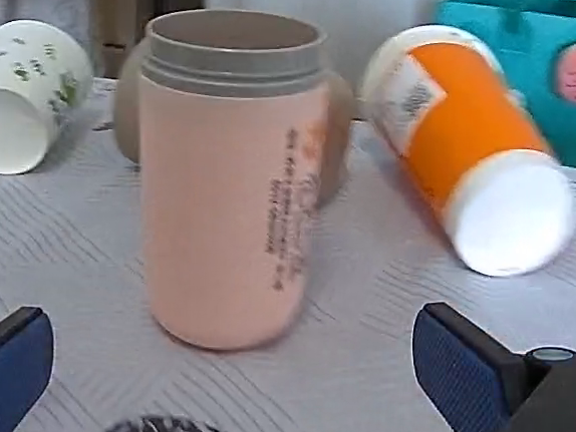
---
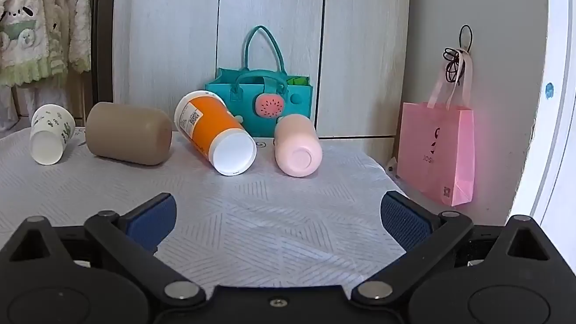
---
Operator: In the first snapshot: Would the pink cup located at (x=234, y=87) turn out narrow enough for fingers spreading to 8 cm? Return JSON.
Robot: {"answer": true}
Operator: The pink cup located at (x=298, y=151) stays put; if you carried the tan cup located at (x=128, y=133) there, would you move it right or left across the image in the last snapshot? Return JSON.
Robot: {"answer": "right"}
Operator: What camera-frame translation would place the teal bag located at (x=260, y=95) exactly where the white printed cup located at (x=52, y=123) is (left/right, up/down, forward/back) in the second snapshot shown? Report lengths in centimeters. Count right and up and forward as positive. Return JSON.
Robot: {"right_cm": -26.7, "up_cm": -7.2, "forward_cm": -50.3}
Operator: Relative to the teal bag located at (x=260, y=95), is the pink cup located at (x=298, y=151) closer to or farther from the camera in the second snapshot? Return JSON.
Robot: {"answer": "closer"}
